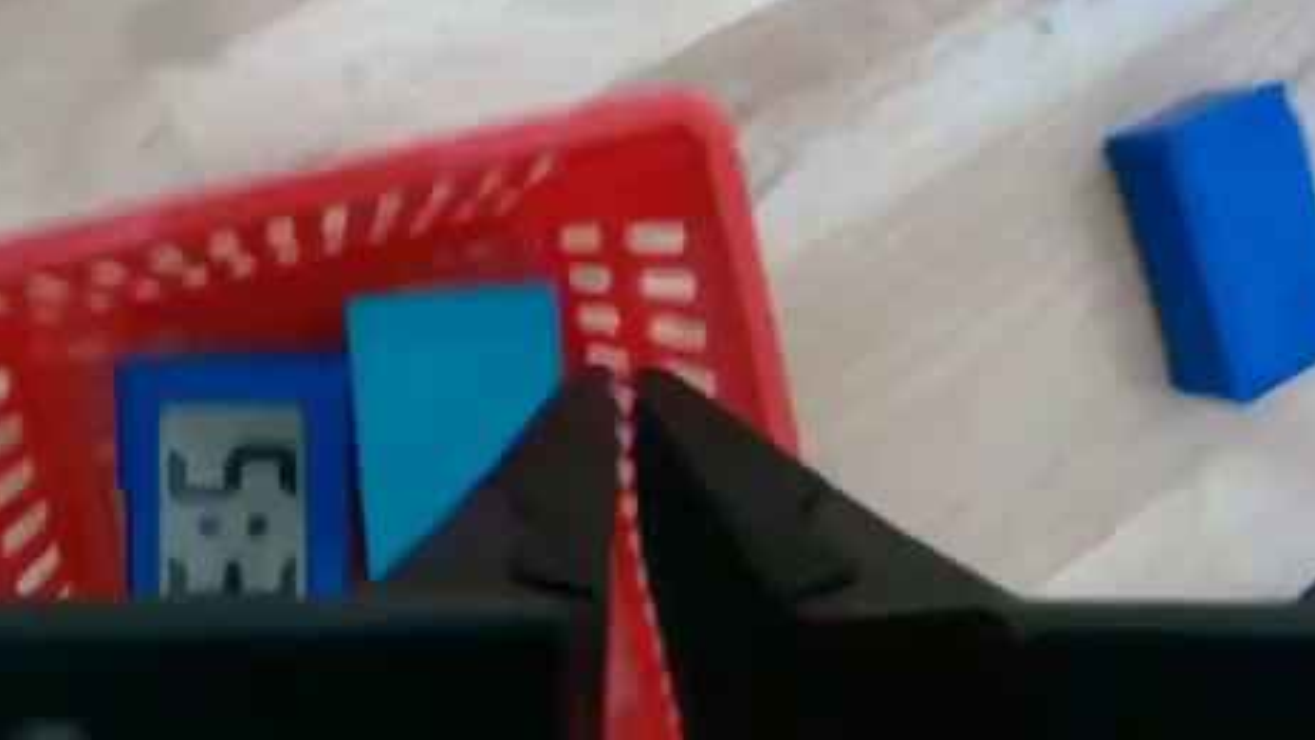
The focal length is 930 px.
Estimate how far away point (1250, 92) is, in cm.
18.7
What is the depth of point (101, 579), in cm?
14.8
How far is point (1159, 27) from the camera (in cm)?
19.4
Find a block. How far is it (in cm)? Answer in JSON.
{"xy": [1211, 166], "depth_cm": 18.3}
